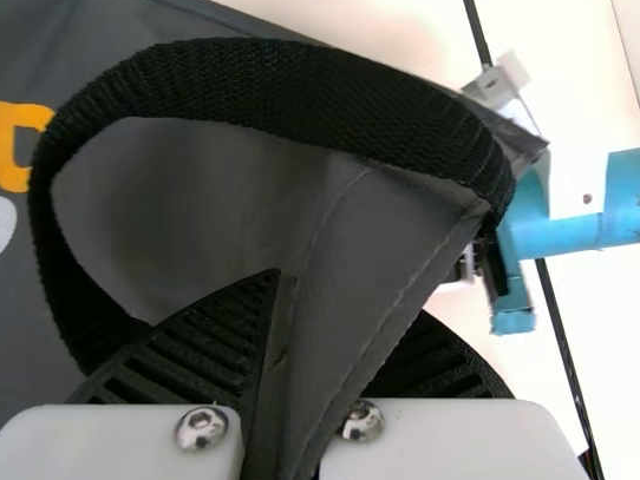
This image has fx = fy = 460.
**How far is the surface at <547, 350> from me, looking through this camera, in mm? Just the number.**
496

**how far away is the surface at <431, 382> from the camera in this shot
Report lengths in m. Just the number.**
0.086

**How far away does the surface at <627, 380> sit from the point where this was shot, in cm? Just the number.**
55.3

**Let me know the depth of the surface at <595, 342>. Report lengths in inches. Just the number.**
21.0

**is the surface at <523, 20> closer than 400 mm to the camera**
no

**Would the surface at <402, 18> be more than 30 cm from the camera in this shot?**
yes

